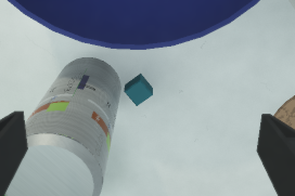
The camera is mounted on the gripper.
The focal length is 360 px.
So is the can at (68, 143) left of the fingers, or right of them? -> I'd say left.
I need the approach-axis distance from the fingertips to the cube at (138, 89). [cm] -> 13.6cm or so.
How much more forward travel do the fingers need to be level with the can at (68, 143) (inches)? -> Roughly 0.8in ahead of the tips.
